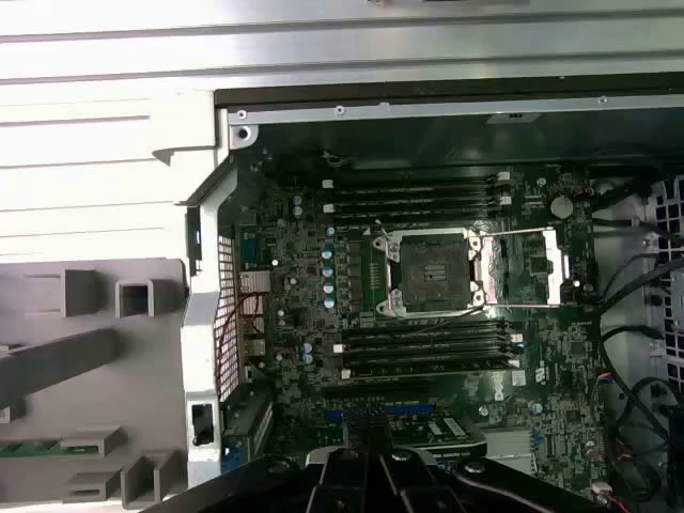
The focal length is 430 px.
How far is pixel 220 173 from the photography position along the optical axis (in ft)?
0.73

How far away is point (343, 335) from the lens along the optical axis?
35.7 centimetres

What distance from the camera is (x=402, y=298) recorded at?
0.36m

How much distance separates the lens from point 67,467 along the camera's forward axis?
366 millimetres

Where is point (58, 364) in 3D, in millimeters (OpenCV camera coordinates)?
(-199, 74, 297)

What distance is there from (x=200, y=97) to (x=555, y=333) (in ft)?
1.09

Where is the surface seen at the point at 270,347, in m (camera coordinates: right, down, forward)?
(-0.058, 0.073, 0.356)

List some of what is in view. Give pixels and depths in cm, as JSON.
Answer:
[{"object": "socket", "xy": [434, 271], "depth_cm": 36.1}]

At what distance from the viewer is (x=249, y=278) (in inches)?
13.02

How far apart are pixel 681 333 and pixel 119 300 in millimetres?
466

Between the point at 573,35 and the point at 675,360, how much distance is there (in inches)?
12.07

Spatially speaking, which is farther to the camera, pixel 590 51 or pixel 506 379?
pixel 590 51

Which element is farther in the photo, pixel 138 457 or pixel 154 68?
pixel 154 68

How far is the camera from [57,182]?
0.38 m

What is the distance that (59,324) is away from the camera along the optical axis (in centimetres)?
37.0

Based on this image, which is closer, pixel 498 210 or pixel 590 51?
pixel 498 210

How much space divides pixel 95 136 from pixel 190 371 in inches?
11.14

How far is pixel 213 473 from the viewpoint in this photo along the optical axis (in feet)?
0.68
